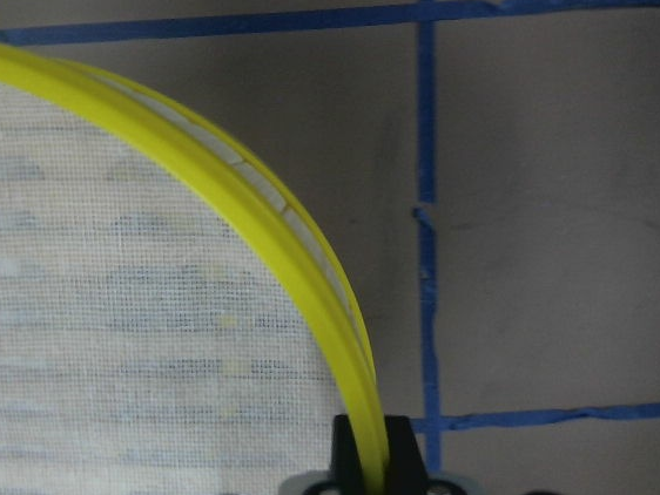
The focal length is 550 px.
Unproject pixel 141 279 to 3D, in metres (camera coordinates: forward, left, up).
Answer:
(0.153, 0.053, -0.009)

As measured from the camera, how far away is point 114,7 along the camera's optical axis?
0.974 feet

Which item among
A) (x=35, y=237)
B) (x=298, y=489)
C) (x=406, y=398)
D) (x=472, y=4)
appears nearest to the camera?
(x=298, y=489)

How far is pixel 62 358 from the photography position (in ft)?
0.525

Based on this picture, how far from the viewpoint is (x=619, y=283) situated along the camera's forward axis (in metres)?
0.320

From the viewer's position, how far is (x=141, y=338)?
15.8cm

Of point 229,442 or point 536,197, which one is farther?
point 536,197

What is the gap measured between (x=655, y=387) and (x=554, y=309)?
0.081 metres

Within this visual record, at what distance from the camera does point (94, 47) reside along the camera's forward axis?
0.300 meters

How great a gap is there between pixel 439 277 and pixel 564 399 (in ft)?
0.354

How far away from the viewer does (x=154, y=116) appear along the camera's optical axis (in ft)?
0.367

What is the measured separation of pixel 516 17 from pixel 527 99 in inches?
1.75

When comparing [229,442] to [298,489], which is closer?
[298,489]

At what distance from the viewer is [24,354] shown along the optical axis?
0.160 m

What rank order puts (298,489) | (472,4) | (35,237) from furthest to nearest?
(472,4) > (35,237) > (298,489)

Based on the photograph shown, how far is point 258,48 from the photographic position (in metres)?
0.301

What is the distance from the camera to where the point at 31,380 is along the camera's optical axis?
0.162 metres

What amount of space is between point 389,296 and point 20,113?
222mm

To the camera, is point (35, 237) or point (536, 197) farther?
point (536, 197)

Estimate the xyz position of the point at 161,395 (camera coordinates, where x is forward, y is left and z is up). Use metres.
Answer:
(0.162, 0.050, -0.044)

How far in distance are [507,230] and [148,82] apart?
219mm

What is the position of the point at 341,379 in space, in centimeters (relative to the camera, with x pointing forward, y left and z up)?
(12.3, -0.3, -3.0)

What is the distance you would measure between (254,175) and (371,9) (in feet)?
0.680
